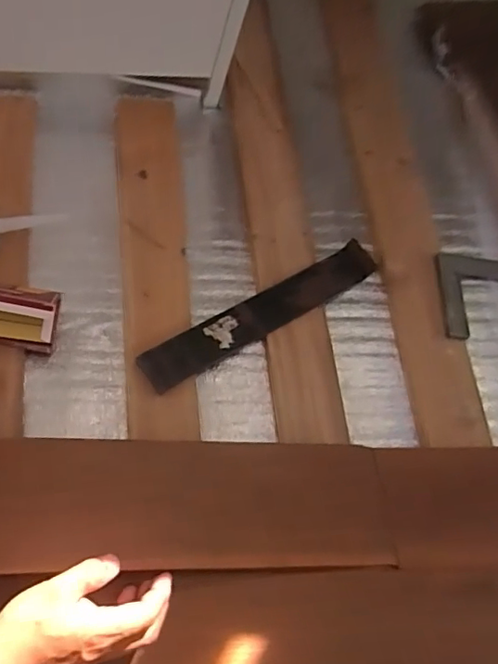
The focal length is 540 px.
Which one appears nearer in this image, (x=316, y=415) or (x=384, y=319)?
(x=316, y=415)

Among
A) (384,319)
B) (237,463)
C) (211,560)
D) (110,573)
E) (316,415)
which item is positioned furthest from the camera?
(384,319)

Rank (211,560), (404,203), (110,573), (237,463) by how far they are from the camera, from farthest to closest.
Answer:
(404,203)
(237,463)
(211,560)
(110,573)

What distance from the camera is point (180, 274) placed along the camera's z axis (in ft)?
2.214

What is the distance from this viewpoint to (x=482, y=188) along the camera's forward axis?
876mm

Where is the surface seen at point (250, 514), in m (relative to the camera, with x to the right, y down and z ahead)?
(-0.005, 0.184, 0.530)

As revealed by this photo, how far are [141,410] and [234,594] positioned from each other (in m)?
0.212

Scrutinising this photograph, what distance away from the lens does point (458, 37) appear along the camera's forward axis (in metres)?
0.949

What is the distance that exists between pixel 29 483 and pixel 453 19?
0.918 m

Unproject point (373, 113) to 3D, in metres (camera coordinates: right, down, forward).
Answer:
(0.156, -0.306, 0.890)

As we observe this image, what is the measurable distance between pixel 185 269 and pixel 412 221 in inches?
12.78

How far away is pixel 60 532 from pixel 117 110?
563 mm

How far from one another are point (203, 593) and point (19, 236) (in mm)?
443

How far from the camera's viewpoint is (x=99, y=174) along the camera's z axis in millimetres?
682

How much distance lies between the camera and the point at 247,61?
84.7 cm

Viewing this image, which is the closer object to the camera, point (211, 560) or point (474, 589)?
point (211, 560)

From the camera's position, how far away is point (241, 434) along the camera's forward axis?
60.7 cm

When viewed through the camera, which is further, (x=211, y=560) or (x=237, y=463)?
(x=237, y=463)

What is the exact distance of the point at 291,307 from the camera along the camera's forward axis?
680 millimetres

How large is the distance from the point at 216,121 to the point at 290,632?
2.121ft

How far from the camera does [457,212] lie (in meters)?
0.847

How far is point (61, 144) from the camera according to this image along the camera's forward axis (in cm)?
69.0

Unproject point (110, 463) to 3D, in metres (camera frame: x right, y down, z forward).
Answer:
(-0.137, 0.131, 0.494)
